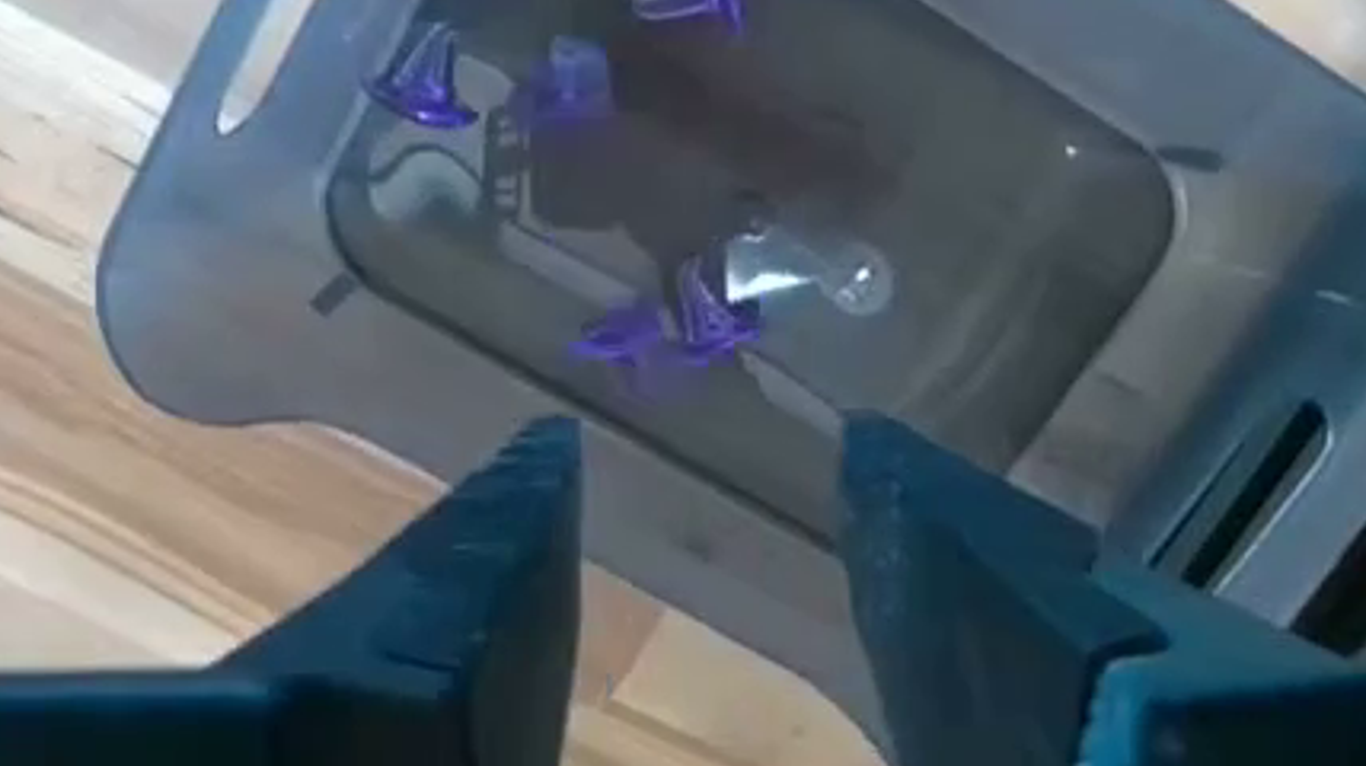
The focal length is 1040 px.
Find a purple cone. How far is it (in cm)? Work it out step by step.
Pixel: (419, 87)
Edge pixels: (406, 57), (470, 124)
Size in pixels = √((470 − 406)² + (124 − 57)²) = 93 px
Actual size ≈ 2.0 cm
Distance from the camera = focal length × actual size / size in pixels = 1040 × 2.0 / 93 = 22.4 cm
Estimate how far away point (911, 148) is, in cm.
23.4
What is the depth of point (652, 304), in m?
0.244
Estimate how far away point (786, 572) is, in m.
0.261
